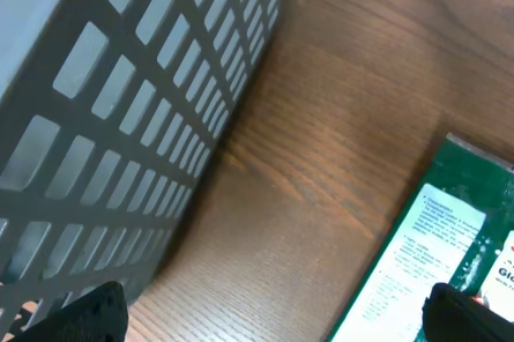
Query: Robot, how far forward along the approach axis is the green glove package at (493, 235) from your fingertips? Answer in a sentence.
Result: The along-axis distance from the fingertips to the green glove package at (493, 235) works out to 16.1 cm.
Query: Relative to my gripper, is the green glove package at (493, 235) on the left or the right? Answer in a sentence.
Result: Relative to the gripper, the green glove package at (493, 235) is on the right.
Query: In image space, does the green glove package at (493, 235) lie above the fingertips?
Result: Yes.
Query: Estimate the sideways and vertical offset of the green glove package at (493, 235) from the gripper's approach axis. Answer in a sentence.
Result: In the gripper's frame, pointing the fingers straight at the green glove package at (493, 235) calls for a shift of 16.8 cm right and 9.4 cm down.
